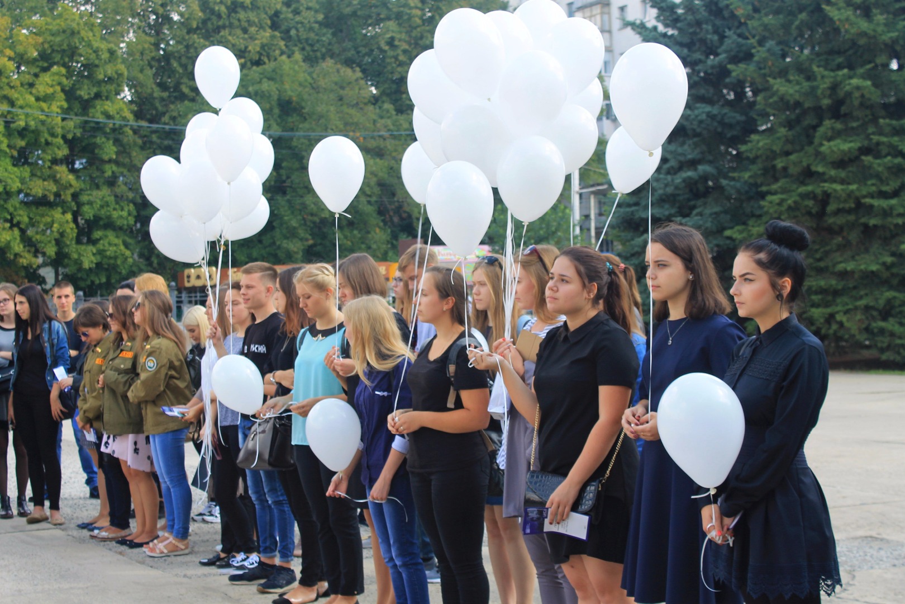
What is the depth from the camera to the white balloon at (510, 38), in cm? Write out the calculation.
Edge pixels: (493, 10), (514, 57)
Real size across the view ~ 26.7 cm
Size in the image = sqrt((514 - 493)**2 + (57 - 10)**2) = 51 px
Focal length ~ 860 px
Distance = focal length * real size / size in the image = 860 * 26.7 / 51 = 450.2 cm
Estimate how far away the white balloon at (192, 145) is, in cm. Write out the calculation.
Edge pixels: (207, 128), (182, 164)
Real size across the view ~ 29.5 cm
Size in the image = sqrt((207 - 182)**2 + (164 - 128)**2) = 44 px
Distance = focal length * real size / size in the image = 860 * 29.5 / 44 = 576.6 cm
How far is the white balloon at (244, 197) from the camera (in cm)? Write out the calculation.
Edge pixels: (222, 213), (260, 179)
Real size across the view ~ 34.9 cm
Size in the image = sqrt((260 - 222)**2 + (213 - 179)**2) = 51 px
Distance = focal length * real size / size in the image = 860 * 34.9 / 51 = 588.5 cm
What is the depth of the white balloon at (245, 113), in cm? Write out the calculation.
Edge pixels: (222, 107), (262, 128)
Real size across the view ~ 32.4 cm
Size in the image = sqrt((262 - 222)**2 + (128 - 107)**2) = 45 px
Distance = focal length * real size / size in the image = 860 * 32.4 / 45 = 619.2 cm
